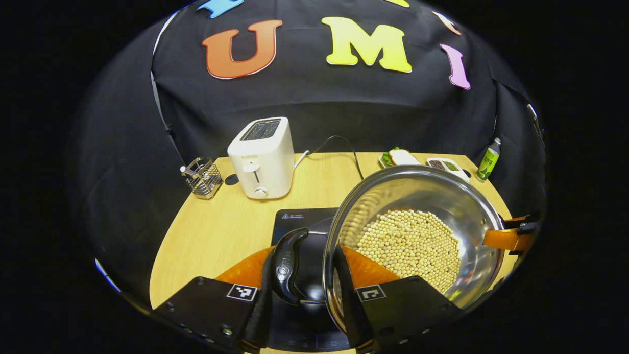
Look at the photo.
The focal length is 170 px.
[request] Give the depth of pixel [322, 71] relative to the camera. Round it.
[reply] 17 inches
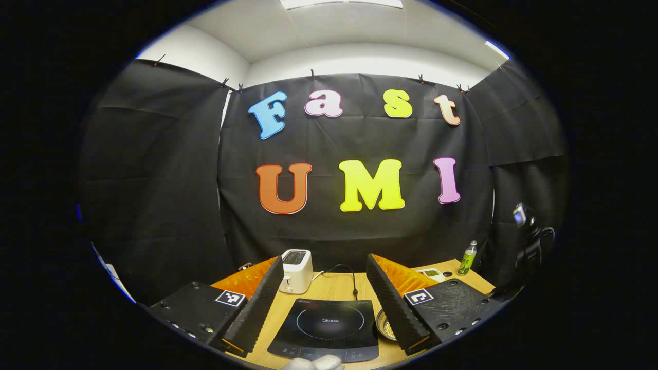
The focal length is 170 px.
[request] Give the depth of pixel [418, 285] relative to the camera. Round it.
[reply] 3 inches
